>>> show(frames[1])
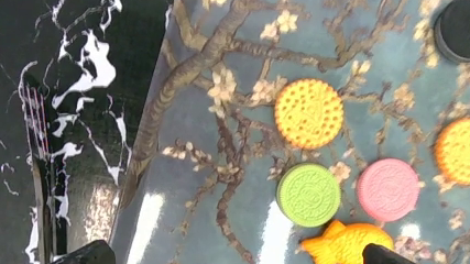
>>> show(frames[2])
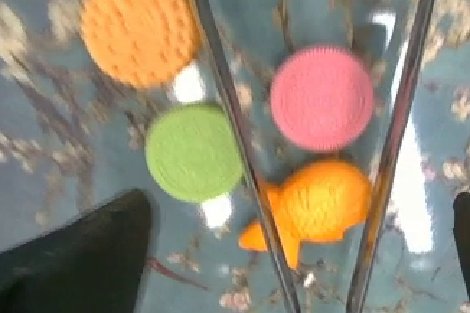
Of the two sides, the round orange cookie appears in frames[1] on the right.
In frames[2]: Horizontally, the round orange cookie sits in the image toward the left.
